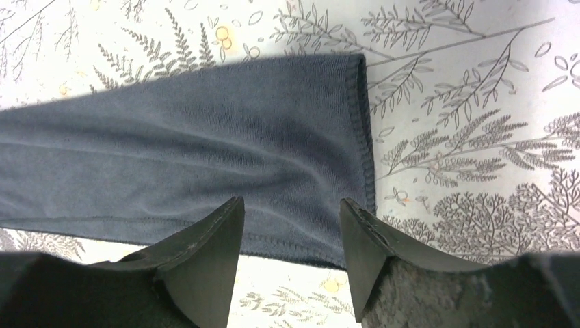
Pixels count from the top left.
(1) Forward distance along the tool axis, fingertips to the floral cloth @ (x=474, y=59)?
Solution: 4.6 centimetres
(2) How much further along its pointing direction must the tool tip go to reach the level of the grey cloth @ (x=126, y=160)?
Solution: 8.1 centimetres
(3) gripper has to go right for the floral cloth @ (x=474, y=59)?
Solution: yes
